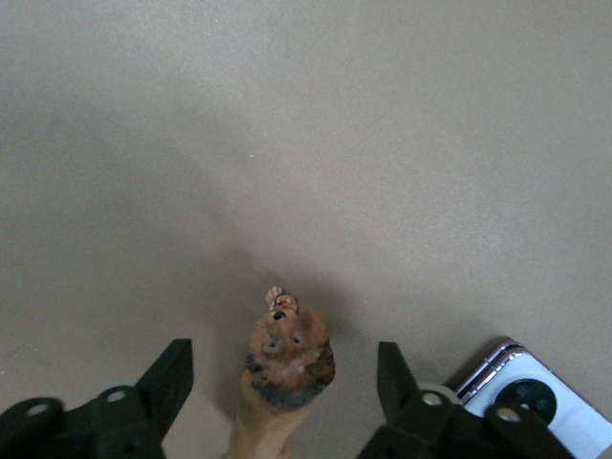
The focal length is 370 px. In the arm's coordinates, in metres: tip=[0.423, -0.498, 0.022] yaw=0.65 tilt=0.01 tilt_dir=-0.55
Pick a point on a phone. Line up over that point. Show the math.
Phone: at (507, 375)
Where the gripper would land: (285, 373)
Offset right in the image ≈ 0.109 m
Offset up in the image ≈ -0.012 m
Image right, in the arm's axes = (cos(yaw), sin(yaw)) = (cos(0.65), sin(0.65)) = (0.796, 0.605)
Image up, in the arm's axes = (-sin(yaw), cos(yaw)) = (-0.605, 0.796)
Move = offset right × image right + offset up × image up = 0.109 × (0.796, 0.605) + (-0.012) × (-0.605, 0.796) = (0.094, 0.056) m
Goal = tip + move = (0.423, -0.498) + (0.094, 0.056) = (0.517, -0.442) m
Distance to move = √(0.094² + 0.056²) = 0.109 m
Already lined up (within 0.02 m)? 0.109 ≥ 0.02, so no
